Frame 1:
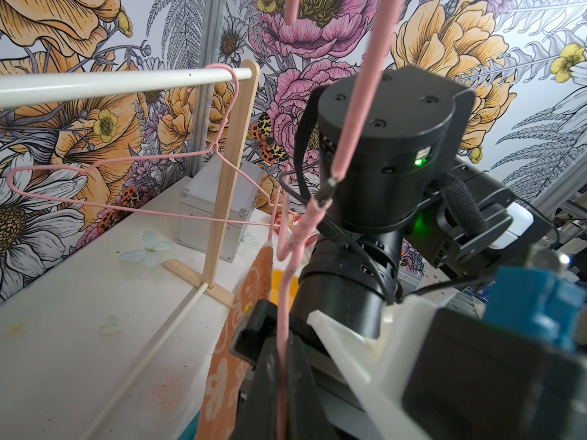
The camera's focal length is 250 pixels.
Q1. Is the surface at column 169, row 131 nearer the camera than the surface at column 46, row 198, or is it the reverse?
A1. the surface at column 46, row 198

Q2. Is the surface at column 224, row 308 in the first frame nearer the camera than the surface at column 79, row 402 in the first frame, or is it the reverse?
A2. the surface at column 79, row 402 in the first frame

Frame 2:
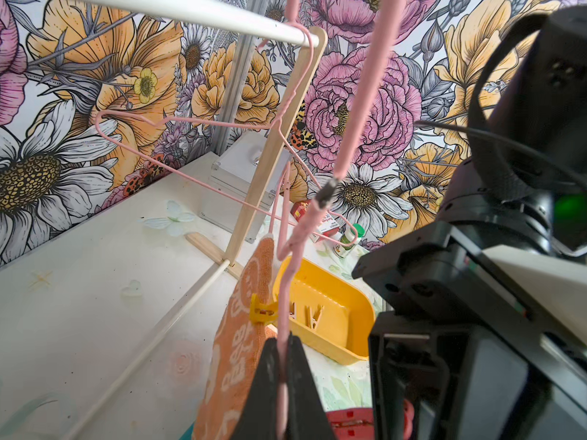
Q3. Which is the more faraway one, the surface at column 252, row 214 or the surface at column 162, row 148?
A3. the surface at column 162, row 148

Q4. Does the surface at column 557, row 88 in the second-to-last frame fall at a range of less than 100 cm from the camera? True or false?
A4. true

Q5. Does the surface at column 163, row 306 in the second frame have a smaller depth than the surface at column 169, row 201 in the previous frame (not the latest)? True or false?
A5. true

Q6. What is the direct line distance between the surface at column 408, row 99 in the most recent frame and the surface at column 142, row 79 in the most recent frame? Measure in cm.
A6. approx. 63.7 cm

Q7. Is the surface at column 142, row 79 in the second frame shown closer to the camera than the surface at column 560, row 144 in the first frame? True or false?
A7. true

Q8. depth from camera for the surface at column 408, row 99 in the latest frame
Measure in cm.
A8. approx. 66.8 cm

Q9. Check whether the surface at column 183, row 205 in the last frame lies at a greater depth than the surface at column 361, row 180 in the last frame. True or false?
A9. false

